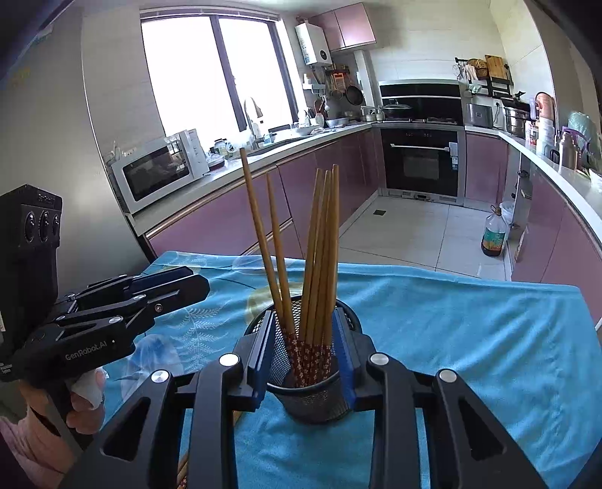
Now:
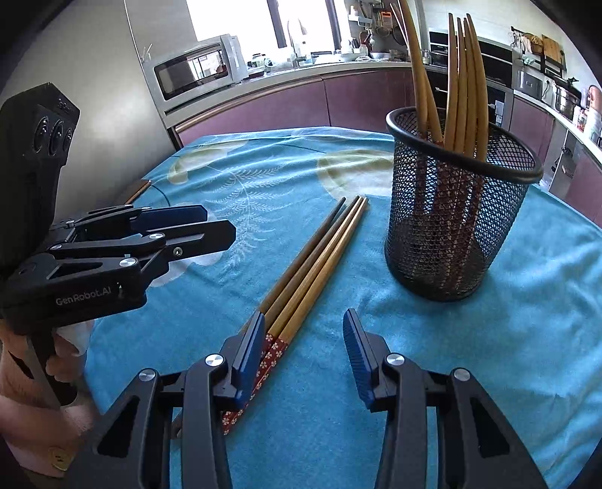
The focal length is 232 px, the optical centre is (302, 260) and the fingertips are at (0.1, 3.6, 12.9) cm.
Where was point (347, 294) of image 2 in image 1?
[254, 419]
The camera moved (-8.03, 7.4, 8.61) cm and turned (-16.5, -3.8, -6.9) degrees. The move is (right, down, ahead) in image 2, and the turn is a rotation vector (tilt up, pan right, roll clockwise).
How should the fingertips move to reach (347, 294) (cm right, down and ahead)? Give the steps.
In image 1: (254, 419)
Lens distortion: too large to triangulate
Depth ≈ 14.8 cm
Right of the camera = (x - centre x) * depth / focal length = (347 - 302) * 14.8 / 232 = 2.9 cm
Down from the camera = (y - centre y) * depth / focal length = (294 - 260) * 14.8 / 232 = 2.2 cm
Offset = (right, down, depth) - fingertips = (2.9, 2.2, 14.8) - (0.1, 3.6, 12.9) = (2.8, -1.4, 1.9) cm
Would the fingertips close on that exact spot? no
